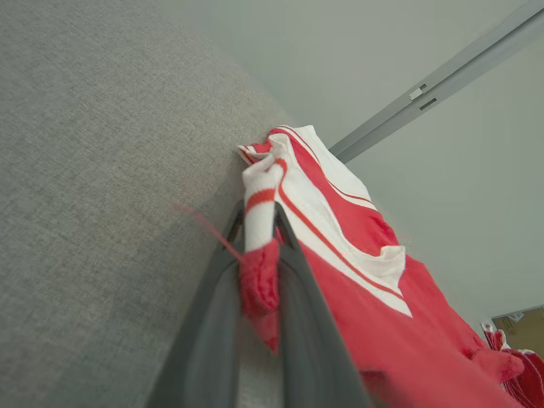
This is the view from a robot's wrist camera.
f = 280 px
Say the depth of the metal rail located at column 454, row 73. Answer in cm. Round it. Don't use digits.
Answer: Fifty-three centimetres.
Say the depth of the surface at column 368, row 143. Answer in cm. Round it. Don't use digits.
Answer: Sixty-four centimetres.
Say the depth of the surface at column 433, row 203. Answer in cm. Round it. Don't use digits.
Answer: Seventy-two centimetres.
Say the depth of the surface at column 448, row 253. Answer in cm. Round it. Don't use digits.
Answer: Eighty-two centimetres.
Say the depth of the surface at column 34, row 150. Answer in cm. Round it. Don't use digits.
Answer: Ten centimetres.
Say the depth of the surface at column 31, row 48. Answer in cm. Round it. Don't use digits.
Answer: Twelve centimetres.
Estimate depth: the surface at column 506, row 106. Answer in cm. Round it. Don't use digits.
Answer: Fifty-six centimetres.
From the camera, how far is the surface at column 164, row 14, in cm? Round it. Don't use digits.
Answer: Twenty-two centimetres.
